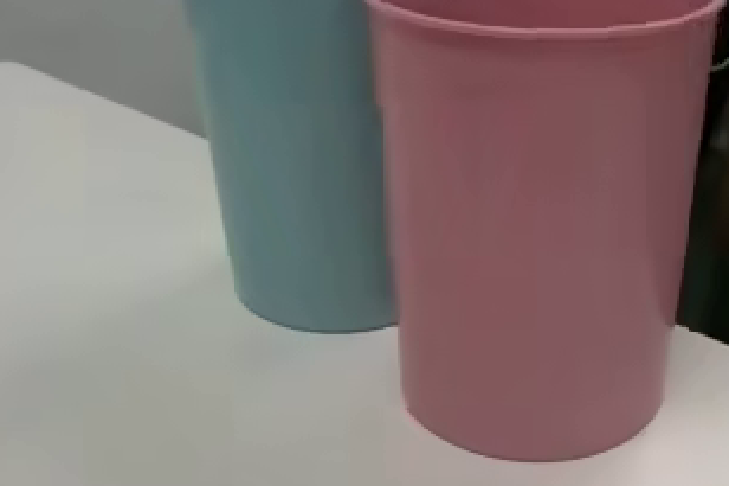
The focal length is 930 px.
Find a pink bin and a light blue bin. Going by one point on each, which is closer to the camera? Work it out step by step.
Pink bin: pixel (543, 212), depth ≈ 39.4 cm
Light blue bin: pixel (287, 117), depth ≈ 49.4 cm
Compare the depths: 39.4 < 49.4
Answer: pink bin
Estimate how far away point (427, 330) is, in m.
0.45
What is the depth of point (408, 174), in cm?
41.6
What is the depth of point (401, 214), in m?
0.43
